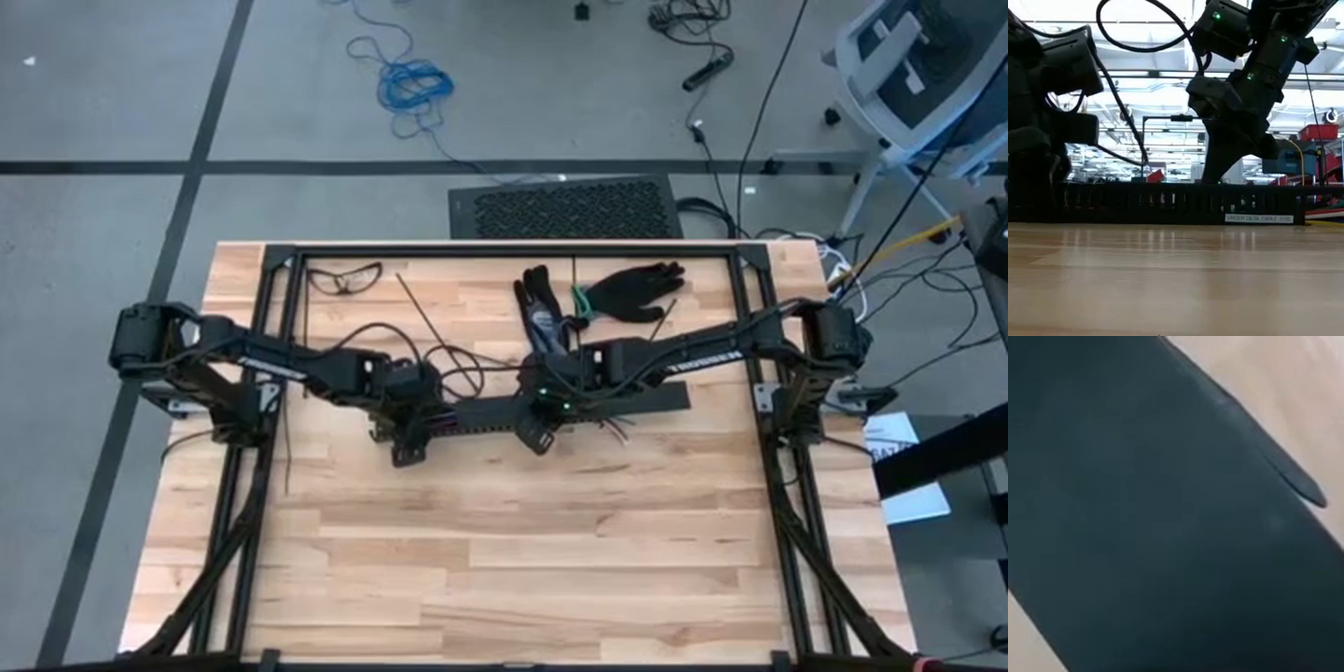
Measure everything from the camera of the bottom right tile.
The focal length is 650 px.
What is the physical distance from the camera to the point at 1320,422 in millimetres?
165

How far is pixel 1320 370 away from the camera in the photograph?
0.167m

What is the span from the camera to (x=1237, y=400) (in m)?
0.169

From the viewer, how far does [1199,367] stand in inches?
6.54

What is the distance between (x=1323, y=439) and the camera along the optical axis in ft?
0.539

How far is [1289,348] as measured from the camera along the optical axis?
170 millimetres

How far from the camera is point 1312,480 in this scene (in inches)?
6.40
